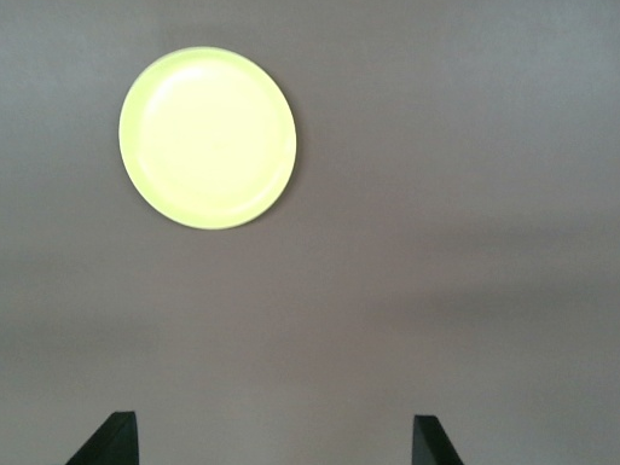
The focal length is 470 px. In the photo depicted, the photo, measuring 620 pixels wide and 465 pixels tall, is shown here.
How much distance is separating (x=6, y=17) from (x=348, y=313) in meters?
0.483

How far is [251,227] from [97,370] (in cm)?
26.7

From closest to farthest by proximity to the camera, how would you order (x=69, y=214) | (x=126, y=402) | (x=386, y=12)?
(x=386, y=12)
(x=69, y=214)
(x=126, y=402)

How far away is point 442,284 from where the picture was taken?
55.5 centimetres

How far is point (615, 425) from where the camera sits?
0.601 metres

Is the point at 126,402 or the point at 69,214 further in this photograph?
the point at 126,402

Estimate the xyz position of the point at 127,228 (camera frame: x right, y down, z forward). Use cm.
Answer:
(-20.8, -0.4, 53.4)

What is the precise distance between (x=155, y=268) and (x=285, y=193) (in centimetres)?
17.6

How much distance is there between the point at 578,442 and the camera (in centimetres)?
60.5

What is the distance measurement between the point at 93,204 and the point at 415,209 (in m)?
0.364

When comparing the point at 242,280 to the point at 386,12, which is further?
the point at 242,280

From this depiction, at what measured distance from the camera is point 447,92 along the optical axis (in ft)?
1.673

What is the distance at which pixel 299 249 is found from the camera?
54.3cm

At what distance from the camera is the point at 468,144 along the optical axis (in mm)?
522

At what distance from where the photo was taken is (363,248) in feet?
1.784

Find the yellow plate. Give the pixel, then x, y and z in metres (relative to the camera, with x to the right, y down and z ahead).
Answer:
(208, 139), at (-0.110, -0.100, 0.511)

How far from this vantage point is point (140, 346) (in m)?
0.564

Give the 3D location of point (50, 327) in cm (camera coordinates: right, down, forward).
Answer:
(-31.4, 11.6, 55.7)
